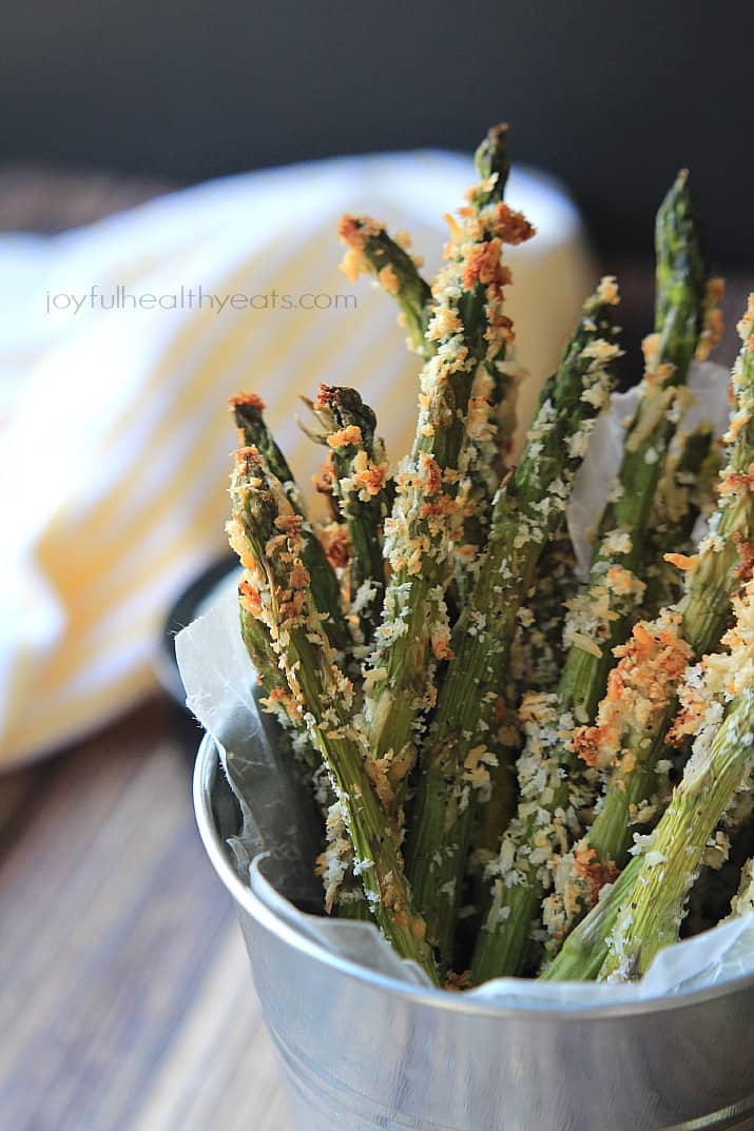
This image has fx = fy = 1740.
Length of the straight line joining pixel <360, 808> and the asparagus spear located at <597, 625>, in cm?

Estimated: 5.1 cm.

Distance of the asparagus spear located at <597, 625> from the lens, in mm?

Estimated at 284 mm.

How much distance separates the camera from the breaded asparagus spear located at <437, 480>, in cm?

Maybe 27.1 cm.

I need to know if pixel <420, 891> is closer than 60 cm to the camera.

yes

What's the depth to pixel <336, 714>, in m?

About 0.264 m from the camera.

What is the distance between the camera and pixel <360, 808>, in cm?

I'd estimate 26.4 cm.

